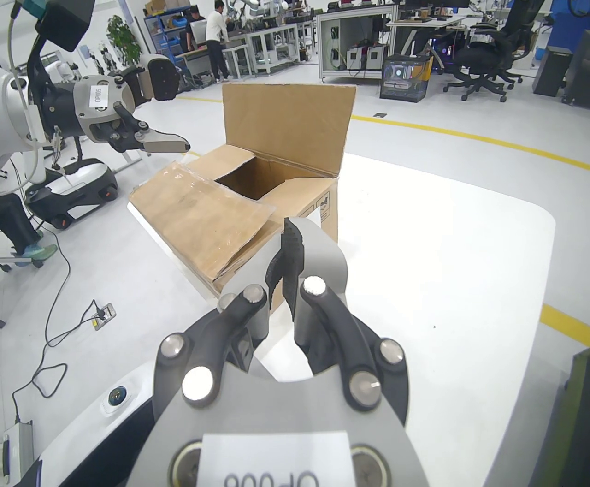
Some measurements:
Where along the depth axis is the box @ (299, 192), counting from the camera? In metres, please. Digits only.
0.338
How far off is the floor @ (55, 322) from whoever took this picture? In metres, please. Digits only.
1.180
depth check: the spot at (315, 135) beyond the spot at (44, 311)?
no
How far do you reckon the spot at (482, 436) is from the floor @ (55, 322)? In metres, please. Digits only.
1.798
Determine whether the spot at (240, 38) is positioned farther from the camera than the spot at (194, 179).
yes
